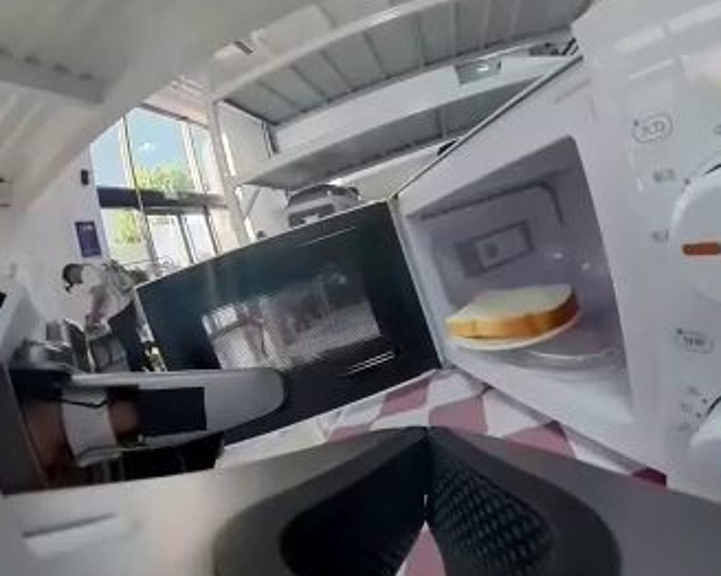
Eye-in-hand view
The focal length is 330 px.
Query: In this photo, does point (192, 258) lie less than 300 centimeters from the point the shot was taken from?
Result: no
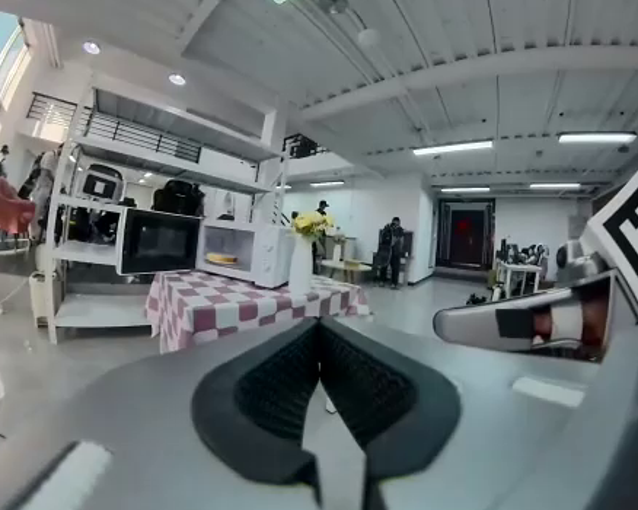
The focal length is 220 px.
Query: In this photo, does point (461, 318) lie less than 10 centimeters from the point the shot was taken from?
Result: no
